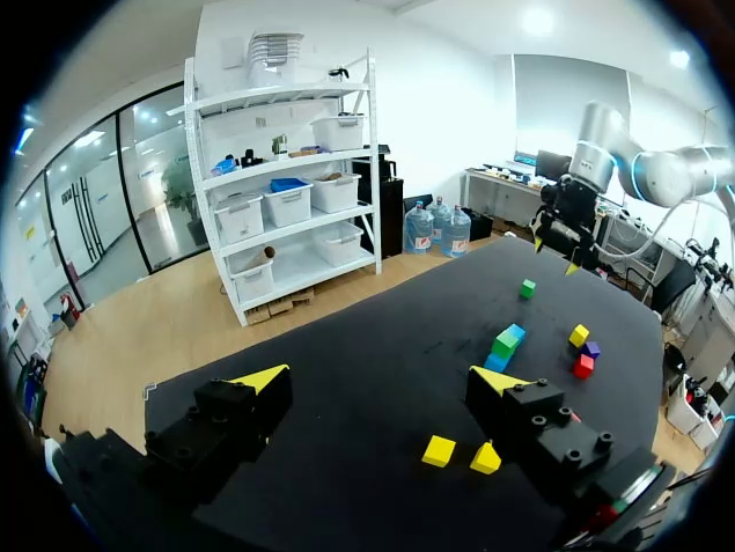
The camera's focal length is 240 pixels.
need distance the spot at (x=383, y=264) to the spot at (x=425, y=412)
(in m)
1.780 metres.
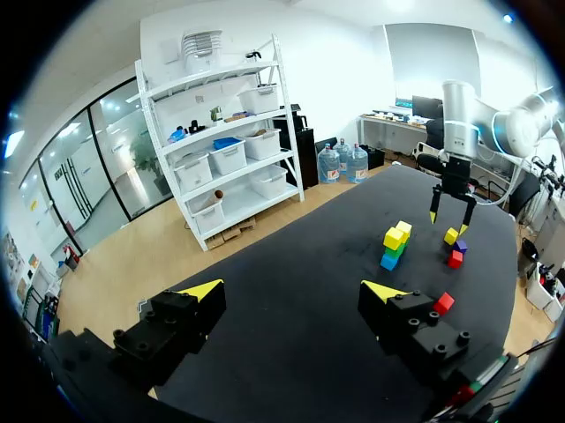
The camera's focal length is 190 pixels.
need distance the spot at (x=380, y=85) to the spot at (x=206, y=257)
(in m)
3.699 metres.
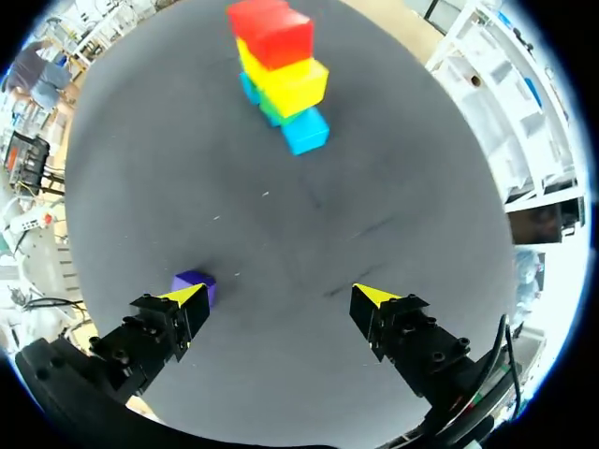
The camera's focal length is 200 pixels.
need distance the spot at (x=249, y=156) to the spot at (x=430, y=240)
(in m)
0.199 metres.
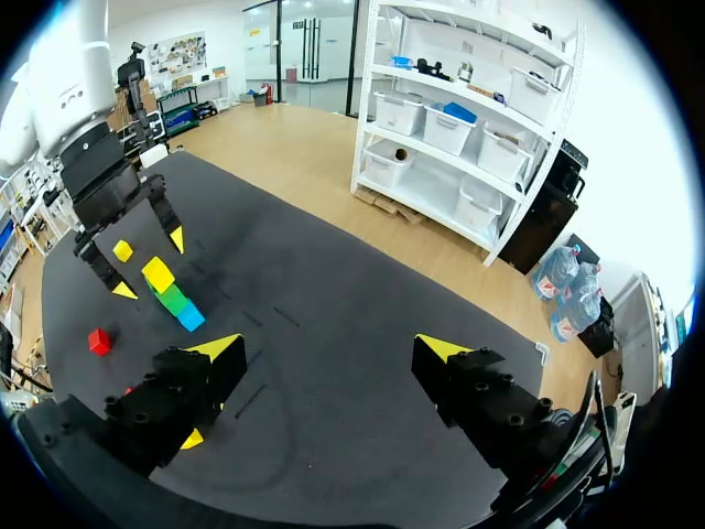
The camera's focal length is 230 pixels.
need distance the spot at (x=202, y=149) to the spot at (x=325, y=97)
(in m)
1.970 metres.
